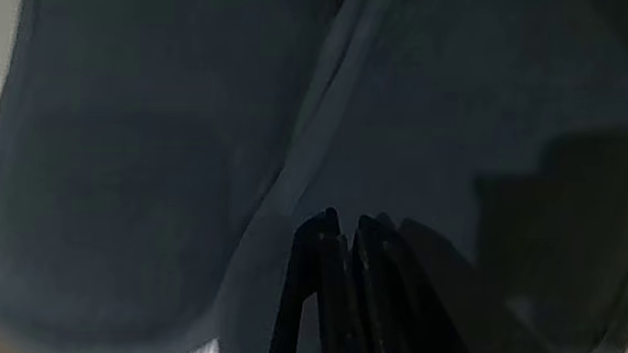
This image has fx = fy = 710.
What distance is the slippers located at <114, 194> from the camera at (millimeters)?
Depth: 157 mm.
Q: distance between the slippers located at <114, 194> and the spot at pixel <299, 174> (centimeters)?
The distance is about 4.1 cm.
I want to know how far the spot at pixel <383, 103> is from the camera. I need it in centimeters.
Roughly 16.0 cm from the viewpoint.
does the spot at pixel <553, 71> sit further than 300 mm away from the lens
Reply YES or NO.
NO
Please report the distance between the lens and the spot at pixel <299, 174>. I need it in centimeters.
Maybe 15.9 cm.
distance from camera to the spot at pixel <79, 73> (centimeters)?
Close to 16.3 cm.
